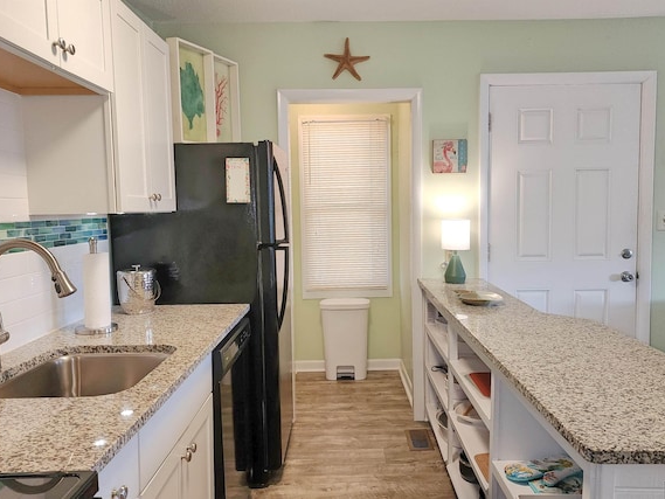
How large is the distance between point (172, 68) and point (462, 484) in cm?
239

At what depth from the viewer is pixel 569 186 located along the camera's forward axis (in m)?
2.96

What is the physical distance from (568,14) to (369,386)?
2821mm

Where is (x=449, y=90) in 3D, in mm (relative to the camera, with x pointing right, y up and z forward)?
(720, 977, 2957)

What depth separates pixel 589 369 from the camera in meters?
1.30

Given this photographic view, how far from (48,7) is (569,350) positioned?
1795 mm

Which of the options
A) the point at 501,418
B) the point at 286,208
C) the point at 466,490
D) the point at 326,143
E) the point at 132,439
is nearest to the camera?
the point at 132,439

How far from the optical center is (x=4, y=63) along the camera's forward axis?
136cm

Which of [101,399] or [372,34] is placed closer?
[101,399]

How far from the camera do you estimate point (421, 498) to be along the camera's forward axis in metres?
2.24

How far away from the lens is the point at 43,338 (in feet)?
5.87

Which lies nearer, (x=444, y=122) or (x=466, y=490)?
(x=466, y=490)

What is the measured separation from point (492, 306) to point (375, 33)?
1819 millimetres

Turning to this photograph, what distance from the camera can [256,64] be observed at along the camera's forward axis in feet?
9.72

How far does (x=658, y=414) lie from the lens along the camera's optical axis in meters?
1.03

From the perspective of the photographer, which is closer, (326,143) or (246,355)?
(246,355)

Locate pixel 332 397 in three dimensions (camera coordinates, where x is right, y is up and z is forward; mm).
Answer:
(1, -1066, 3483)

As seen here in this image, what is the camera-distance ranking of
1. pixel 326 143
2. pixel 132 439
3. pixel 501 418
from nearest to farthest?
pixel 132 439, pixel 501 418, pixel 326 143

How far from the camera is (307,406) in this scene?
3344 millimetres

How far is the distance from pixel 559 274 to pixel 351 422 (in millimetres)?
1611

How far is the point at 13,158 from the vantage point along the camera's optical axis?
5.54 ft

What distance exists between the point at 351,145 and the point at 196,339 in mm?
2619

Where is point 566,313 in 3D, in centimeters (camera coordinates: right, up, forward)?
(148, -41, 302)
